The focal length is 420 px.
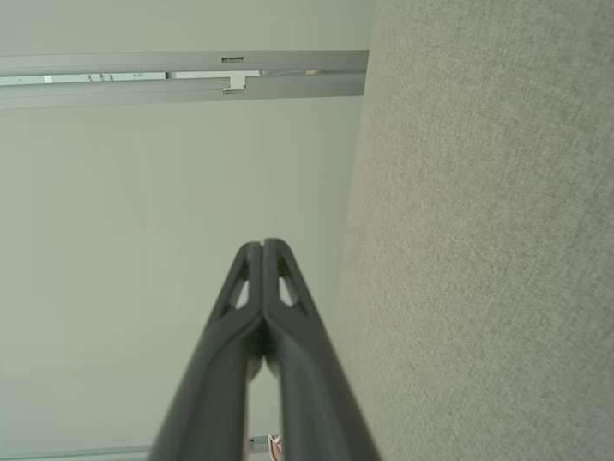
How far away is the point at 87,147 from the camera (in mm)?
703

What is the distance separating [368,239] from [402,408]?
0.465ft

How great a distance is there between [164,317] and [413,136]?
0.803 meters

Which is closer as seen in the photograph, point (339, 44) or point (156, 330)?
point (339, 44)

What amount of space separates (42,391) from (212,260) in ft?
1.989

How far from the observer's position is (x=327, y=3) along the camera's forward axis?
65.5cm

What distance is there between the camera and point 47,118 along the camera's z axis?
26.18 inches

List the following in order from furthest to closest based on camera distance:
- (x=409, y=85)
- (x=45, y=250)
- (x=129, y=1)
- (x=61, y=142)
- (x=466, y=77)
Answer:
(x=45, y=250) → (x=61, y=142) → (x=129, y=1) → (x=409, y=85) → (x=466, y=77)

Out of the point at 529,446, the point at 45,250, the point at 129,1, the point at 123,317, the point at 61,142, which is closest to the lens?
the point at 529,446

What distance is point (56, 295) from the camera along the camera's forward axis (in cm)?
85.9

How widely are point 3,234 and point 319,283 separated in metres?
0.661

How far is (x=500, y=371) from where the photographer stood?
0.702 feet

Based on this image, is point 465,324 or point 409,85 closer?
point 465,324

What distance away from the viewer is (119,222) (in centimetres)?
79.2

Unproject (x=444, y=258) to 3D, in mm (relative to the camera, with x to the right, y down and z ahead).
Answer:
(78, 16, 257)

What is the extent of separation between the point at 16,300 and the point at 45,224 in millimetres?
223

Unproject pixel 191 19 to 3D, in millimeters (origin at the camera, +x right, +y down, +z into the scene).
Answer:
(-178, -328, 631)

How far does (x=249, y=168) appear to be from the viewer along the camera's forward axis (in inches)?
30.67

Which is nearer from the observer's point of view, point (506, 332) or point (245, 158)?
point (506, 332)

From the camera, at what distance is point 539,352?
7.43 inches

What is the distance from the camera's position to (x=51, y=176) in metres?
0.718

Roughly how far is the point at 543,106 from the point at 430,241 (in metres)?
0.111

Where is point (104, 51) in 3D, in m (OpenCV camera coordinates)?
(-0.322, -0.286, 0.630)
